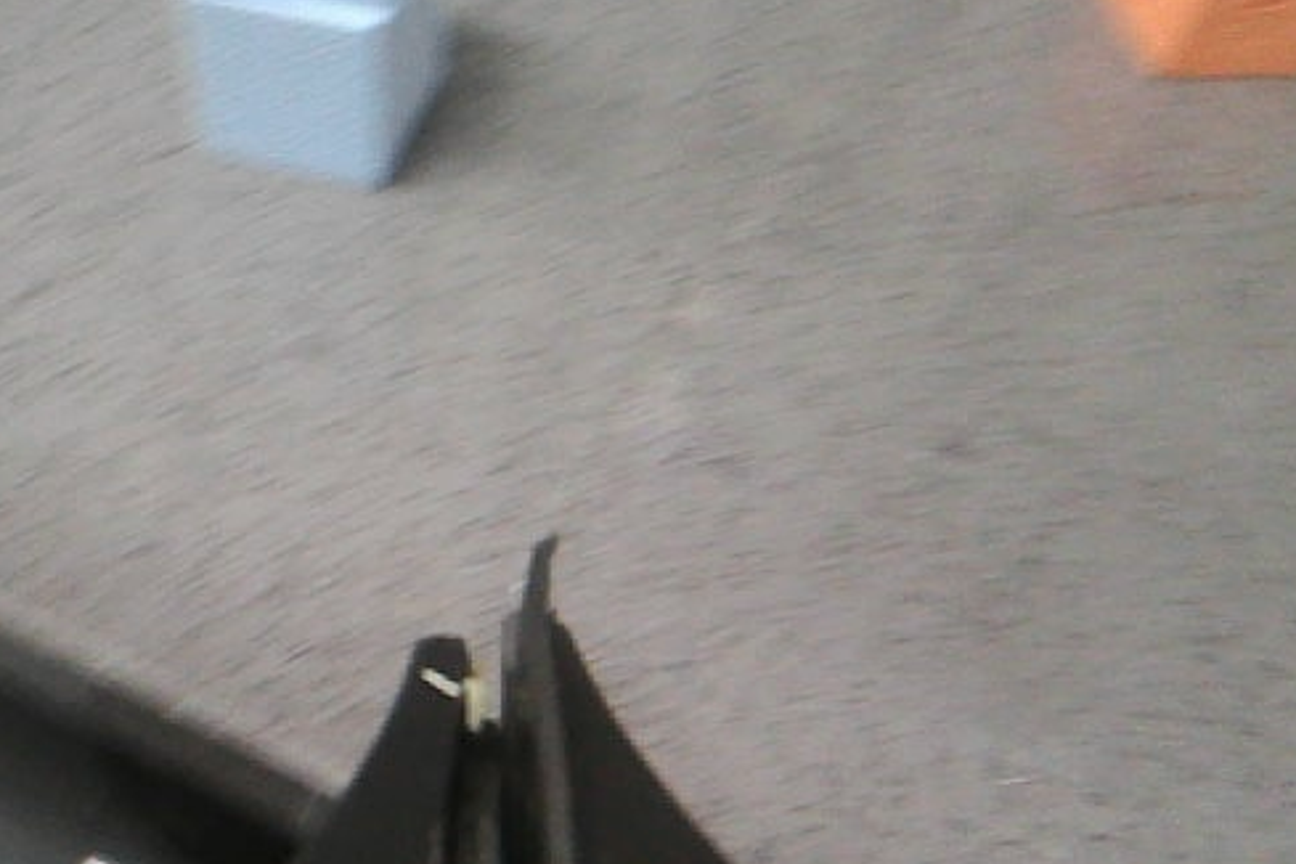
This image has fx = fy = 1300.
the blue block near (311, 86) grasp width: 7.5 cm
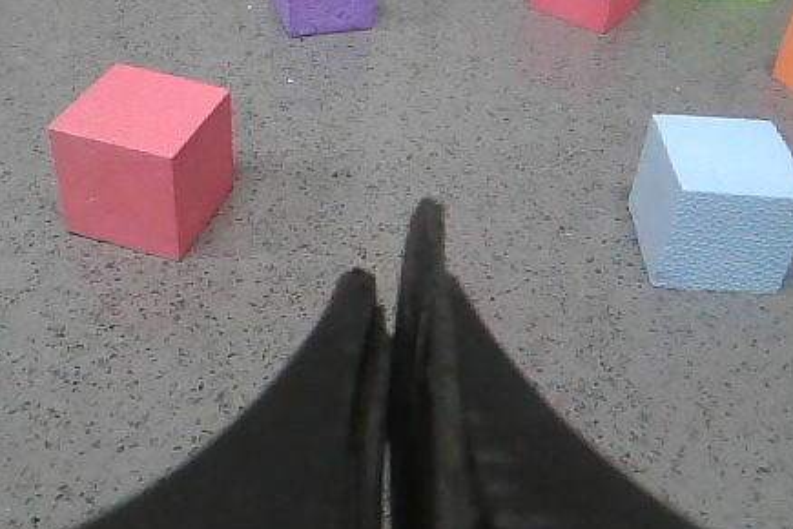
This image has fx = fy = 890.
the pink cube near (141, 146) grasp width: 9.1 cm
